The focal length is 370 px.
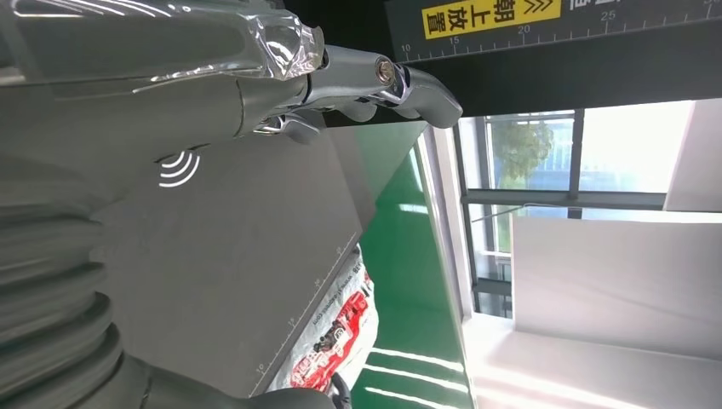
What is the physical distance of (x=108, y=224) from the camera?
19.9cm

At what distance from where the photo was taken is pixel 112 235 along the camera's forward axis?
0.20 m
